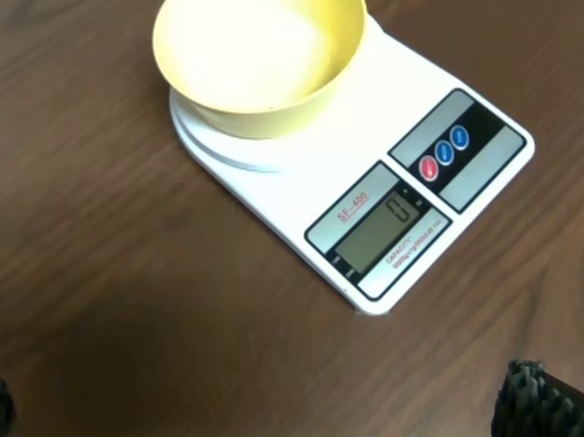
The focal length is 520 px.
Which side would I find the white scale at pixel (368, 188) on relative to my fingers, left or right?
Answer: Right.
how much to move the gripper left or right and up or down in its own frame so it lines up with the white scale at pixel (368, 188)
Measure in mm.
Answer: Right: 65mm, down: 47mm.
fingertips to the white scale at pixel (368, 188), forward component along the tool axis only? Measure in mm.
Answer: 208mm.
